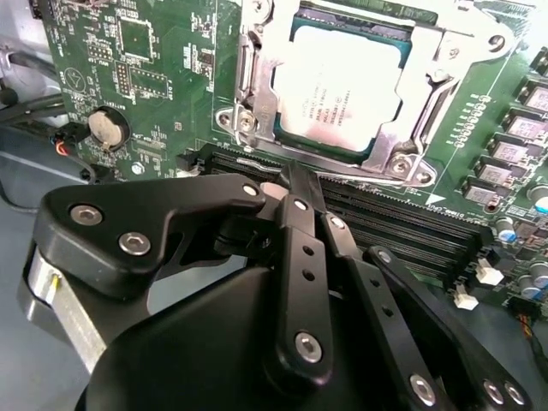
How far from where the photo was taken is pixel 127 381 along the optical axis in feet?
0.17

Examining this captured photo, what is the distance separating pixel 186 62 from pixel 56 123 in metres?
0.12

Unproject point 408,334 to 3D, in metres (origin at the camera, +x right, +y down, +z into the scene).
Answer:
(0.033, 0.032, 0.082)

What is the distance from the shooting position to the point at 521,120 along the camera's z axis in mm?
119

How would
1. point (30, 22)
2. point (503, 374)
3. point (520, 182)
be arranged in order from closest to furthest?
point (503, 374), point (520, 182), point (30, 22)

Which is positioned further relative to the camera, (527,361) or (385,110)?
(527,361)

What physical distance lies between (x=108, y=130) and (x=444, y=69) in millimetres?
162

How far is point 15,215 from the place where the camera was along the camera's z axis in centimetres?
18.4

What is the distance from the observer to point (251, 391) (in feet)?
0.20

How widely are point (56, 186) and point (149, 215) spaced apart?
161 millimetres

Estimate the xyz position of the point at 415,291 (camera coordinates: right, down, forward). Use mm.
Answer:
(47, 29, 110)

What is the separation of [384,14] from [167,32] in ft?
0.29

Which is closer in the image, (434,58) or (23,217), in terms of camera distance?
(434,58)

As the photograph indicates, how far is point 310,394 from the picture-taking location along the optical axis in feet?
0.20

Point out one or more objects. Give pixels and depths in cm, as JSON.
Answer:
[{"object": "cpu", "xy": [338, 90], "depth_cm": 13.1}]

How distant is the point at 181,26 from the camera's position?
0.14 metres

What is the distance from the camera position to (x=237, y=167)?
6.77 inches

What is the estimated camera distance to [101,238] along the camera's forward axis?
7.0 cm
